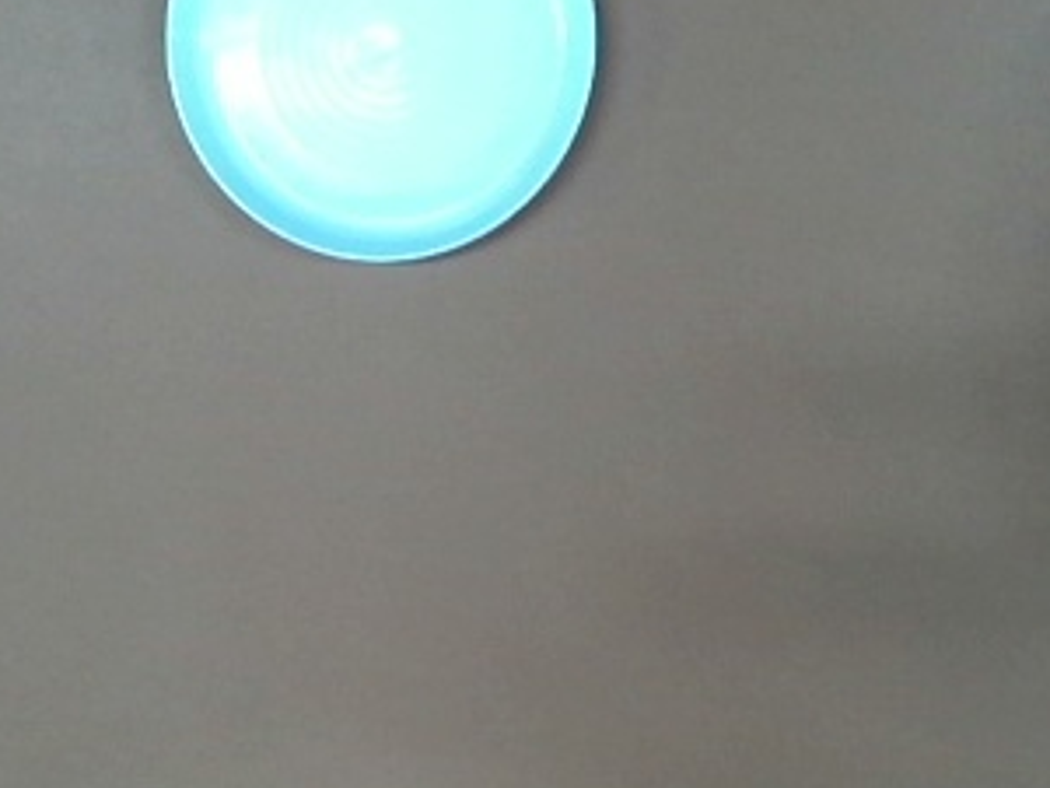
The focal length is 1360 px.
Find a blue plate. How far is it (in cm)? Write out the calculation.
Position in the image: (383, 5)
Opposite edges: (169, 40), (596, 40)
Apparent size = 596 − 169 = 427 px
True size ≈ 18.4 cm
Distance from the camera = focal length × true size / apparent size = 1360 × 18.4 / 427 = 58.6 cm
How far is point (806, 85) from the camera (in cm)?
58.9
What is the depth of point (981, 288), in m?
0.599
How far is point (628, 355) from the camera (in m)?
0.613
